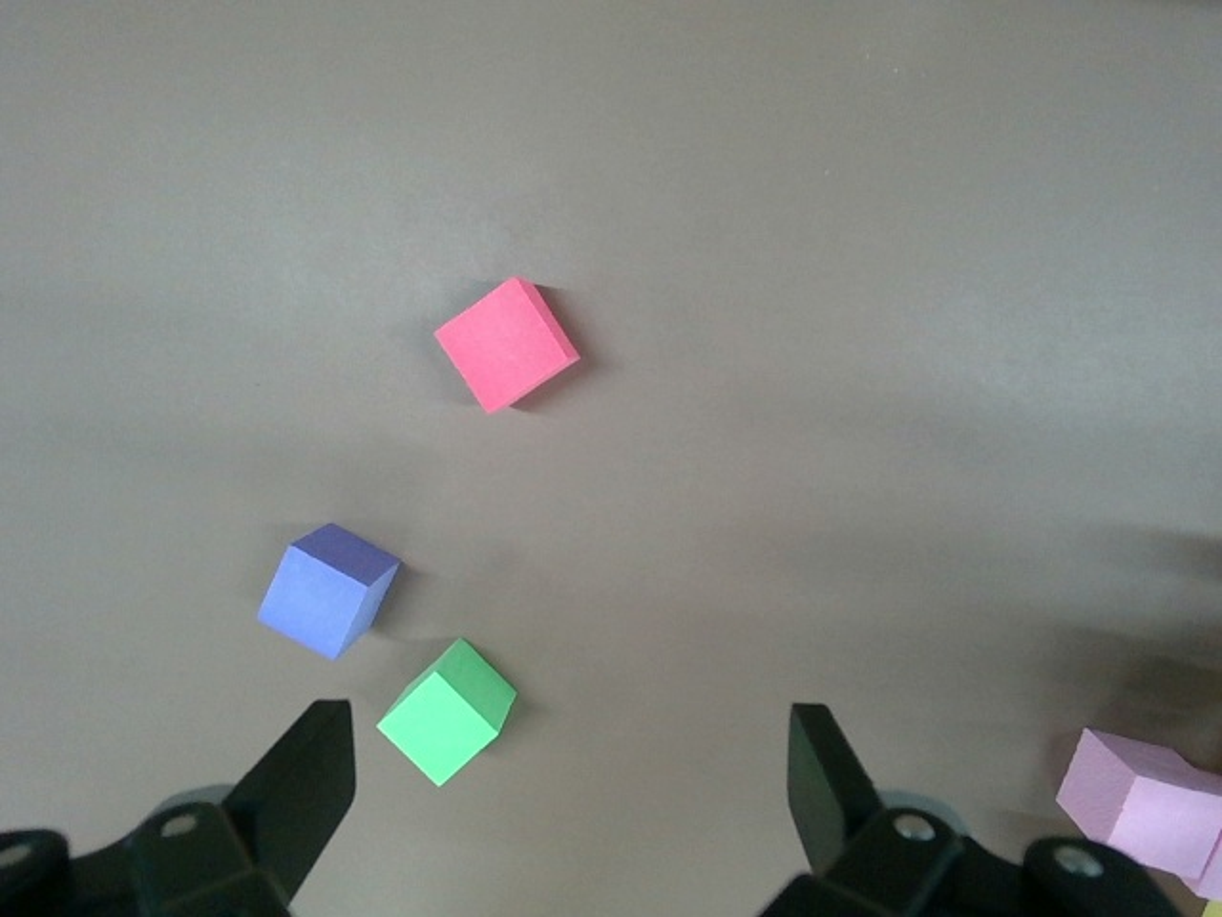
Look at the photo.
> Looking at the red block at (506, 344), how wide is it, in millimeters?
about 66 millimeters
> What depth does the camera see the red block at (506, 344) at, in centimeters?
about 44.9 centimeters
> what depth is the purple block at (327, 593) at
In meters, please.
about 0.483 meters
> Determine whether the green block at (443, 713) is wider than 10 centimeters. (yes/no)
no
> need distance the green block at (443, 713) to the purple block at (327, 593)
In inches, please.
about 4.3 inches
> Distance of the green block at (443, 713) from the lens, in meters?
about 0.489 meters
